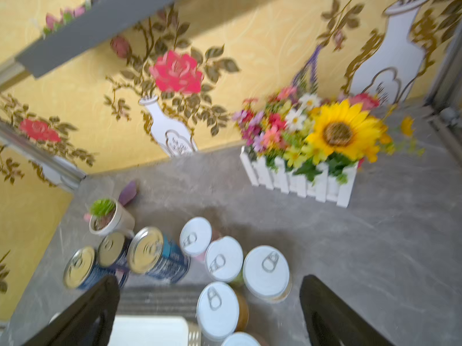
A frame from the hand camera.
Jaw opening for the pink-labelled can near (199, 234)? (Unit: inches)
2.7 in

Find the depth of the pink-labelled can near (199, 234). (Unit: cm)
40.8 cm

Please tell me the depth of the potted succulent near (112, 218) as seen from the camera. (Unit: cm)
51.3 cm

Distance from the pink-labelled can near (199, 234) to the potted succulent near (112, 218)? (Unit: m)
0.255 m

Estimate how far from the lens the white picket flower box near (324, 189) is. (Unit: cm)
36.1 cm

